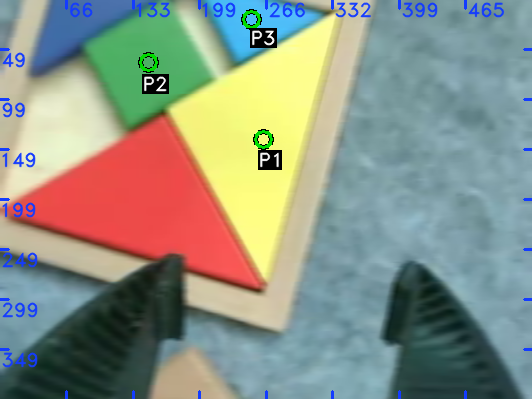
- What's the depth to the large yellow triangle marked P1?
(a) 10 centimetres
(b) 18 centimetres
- b
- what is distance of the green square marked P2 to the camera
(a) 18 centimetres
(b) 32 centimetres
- a
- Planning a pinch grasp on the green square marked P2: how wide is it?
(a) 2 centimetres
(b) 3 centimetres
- b
